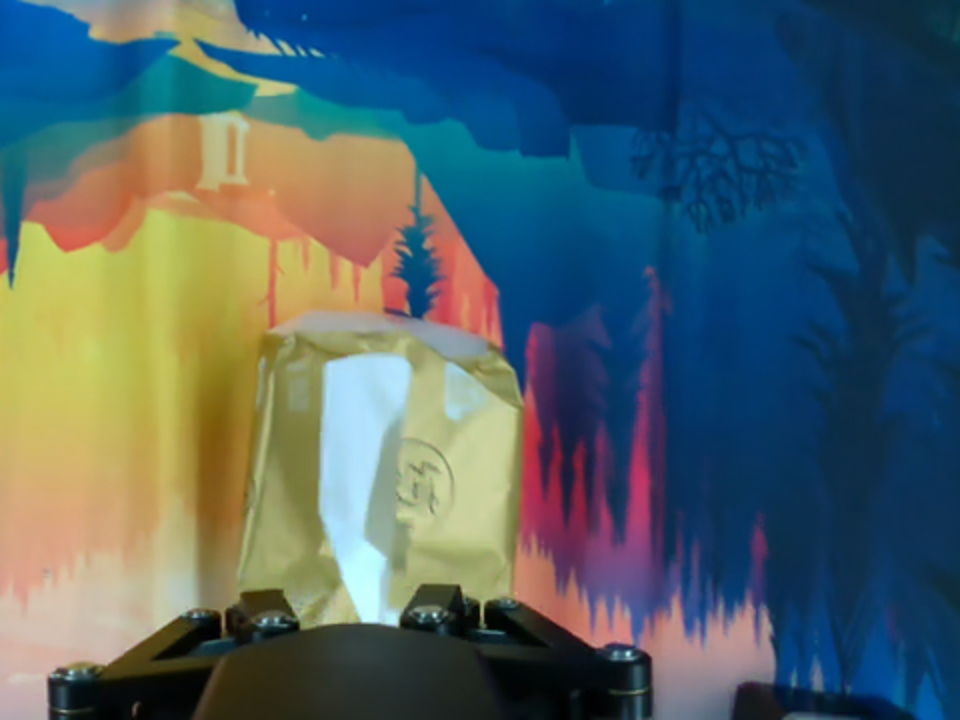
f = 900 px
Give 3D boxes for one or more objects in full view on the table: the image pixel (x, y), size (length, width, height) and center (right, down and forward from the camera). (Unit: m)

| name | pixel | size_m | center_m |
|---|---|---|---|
| gold paper bag | [447, 493] | [0.111, 0.097, 0.055] | [-0.038, 0.040, 0.336] |

